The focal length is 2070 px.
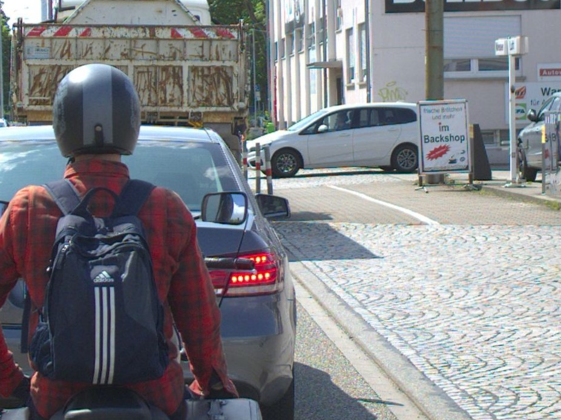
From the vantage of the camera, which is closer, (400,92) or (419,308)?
(419,308)

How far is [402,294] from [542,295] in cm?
119

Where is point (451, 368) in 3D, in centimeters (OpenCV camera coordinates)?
(100, 92, 1227)

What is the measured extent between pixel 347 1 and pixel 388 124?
531 inches

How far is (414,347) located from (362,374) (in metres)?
1.05

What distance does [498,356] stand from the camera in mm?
12812

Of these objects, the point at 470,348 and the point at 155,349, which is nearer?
the point at 155,349

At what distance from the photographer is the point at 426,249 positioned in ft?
72.3

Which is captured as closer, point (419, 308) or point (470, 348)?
point (470, 348)

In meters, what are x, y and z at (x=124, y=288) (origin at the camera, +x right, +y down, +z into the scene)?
(-0.39, 0.20, 5.20)

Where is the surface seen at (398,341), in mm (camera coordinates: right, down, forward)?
(781, 864, 13852)

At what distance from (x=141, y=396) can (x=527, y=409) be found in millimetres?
5613

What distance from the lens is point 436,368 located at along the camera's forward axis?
482 inches

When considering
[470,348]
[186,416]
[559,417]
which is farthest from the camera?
[470,348]

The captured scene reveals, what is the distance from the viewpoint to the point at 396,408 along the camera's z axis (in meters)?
11.0

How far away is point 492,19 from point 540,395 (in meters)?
40.2

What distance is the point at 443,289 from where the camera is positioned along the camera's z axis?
17319 millimetres

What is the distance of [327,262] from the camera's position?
2067cm

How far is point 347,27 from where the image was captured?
60.1 m

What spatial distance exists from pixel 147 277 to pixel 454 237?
18.4 metres

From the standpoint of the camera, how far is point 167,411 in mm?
5455

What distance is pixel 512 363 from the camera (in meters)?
12.5

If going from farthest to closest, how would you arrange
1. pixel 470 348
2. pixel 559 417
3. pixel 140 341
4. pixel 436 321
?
pixel 436 321, pixel 470 348, pixel 559 417, pixel 140 341
